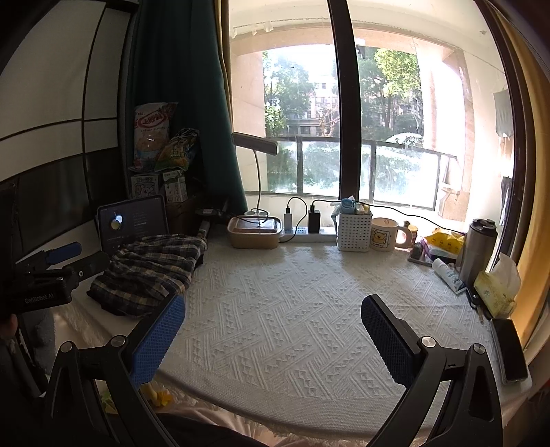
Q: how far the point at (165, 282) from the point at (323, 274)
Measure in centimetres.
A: I'd say 36.3 cm.
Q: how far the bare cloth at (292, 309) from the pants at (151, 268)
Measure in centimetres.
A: I'd say 32.4 cm.
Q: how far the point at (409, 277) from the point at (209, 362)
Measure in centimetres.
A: I'd say 48.1 cm.
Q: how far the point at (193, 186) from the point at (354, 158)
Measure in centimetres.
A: I'd say 56.7 cm.
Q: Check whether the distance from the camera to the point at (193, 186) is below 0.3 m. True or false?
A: false
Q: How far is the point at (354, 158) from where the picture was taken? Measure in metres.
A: Somewhere near 0.628 m.
